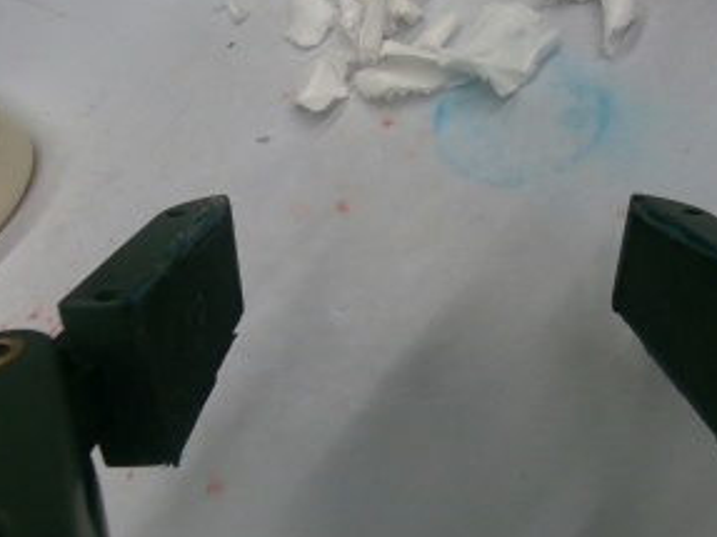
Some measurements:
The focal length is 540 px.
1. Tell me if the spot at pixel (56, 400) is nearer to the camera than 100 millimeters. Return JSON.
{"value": true}
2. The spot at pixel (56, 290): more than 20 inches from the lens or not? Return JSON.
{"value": false}
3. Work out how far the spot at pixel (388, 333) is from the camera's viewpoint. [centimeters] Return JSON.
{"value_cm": 12.4}
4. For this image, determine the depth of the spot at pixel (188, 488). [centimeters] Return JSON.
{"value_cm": 12.6}
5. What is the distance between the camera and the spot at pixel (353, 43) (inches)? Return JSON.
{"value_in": 6.5}
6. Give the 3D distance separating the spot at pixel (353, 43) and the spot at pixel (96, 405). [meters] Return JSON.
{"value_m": 0.131}
